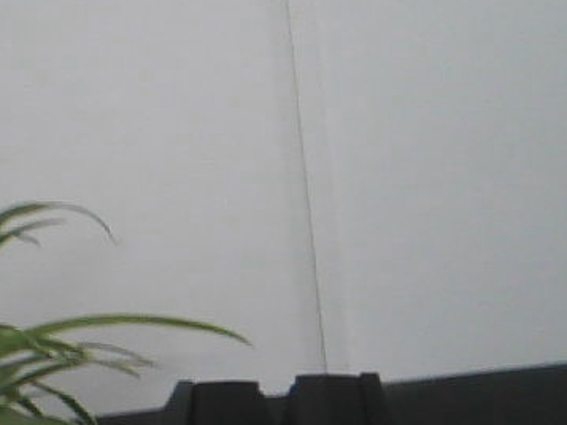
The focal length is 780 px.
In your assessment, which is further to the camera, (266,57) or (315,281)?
(315,281)

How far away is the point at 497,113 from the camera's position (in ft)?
2.714

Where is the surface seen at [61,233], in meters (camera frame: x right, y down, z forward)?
(-0.236, 0.023, 0.833)

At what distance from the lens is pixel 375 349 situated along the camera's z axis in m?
0.883

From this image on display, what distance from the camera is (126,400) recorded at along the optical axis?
2.892 feet

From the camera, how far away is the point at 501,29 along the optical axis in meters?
0.809

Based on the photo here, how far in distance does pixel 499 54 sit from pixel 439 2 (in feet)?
0.271

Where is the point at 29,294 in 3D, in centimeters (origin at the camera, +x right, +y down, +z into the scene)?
(-27.5, 8.9, 84.6)

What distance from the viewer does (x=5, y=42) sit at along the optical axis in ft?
2.581

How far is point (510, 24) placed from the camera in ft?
2.652

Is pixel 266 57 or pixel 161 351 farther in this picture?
pixel 161 351

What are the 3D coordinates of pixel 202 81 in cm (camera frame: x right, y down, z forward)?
(-8.2, -13.3, 80.5)

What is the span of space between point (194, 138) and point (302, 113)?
0.115m

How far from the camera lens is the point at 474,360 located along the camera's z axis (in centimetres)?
89.2

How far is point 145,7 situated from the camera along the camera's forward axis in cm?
78.7

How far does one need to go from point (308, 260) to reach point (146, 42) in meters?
0.284

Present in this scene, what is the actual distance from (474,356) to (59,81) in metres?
0.540

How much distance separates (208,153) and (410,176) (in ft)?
0.706

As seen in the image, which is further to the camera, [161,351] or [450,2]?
[161,351]

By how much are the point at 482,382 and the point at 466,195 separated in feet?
0.686

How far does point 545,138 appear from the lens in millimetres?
836
